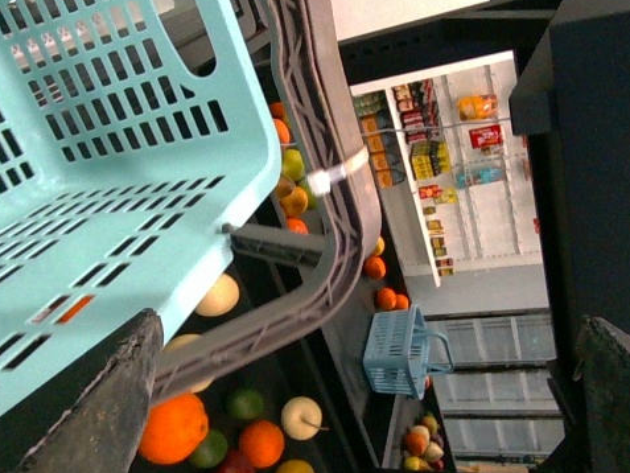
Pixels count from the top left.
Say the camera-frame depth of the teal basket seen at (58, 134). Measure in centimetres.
~42.6 cm
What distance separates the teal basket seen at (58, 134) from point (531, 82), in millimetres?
~370 mm
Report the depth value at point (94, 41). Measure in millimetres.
~380 mm
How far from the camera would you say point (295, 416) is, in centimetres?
~107.6 cm
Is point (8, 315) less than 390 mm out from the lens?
Yes
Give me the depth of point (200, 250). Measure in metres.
~0.283 m
